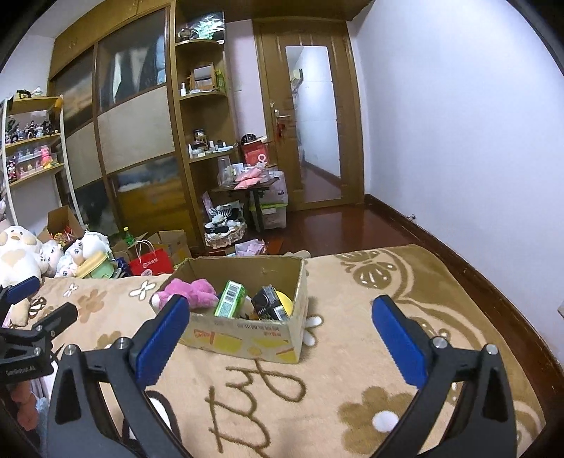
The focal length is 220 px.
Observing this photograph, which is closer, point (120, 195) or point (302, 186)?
point (120, 195)

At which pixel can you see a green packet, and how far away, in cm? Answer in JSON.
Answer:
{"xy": [231, 299], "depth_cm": 30.7}

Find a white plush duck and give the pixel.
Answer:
[18,254]

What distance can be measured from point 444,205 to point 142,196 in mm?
2119

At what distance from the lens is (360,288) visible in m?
0.429

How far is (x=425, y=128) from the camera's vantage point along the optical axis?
1.060 metres

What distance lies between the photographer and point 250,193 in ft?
5.619

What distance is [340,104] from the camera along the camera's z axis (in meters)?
1.753

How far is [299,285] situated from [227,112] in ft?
4.964

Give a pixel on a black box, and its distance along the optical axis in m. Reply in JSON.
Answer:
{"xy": [270, 303], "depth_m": 0.277}

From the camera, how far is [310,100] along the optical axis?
5.784 feet

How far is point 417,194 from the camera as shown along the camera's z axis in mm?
1344

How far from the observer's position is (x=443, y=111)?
845 mm

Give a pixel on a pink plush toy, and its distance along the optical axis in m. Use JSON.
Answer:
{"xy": [192, 291], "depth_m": 0.312}

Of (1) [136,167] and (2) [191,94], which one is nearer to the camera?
(2) [191,94]

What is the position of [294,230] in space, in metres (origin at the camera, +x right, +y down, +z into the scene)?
(0.113, -0.028, 1.803)

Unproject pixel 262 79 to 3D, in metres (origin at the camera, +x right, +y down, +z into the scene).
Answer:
(-0.167, -1.385, 1.581)

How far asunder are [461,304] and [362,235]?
1.326 meters

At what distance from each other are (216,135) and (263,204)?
65.0 centimetres

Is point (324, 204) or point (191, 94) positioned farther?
point (324, 204)

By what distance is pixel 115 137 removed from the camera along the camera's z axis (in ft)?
3.660
